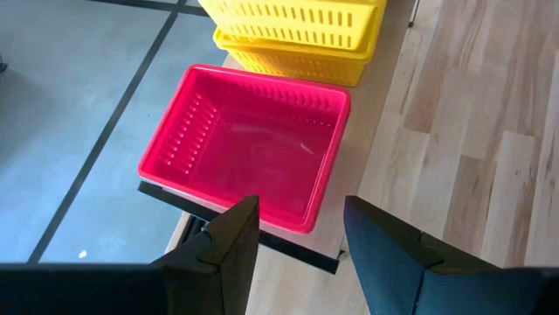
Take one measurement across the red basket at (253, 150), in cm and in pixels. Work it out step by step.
Physical size ≈ 11.8 cm
Opposite edges: (223, 207), (263, 75)
Size in the image = sqrt((263 - 223)^2 + (207 - 75)^2) = 138 px
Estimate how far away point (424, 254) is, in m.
0.063
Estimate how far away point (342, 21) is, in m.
0.232
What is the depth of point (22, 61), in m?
2.036
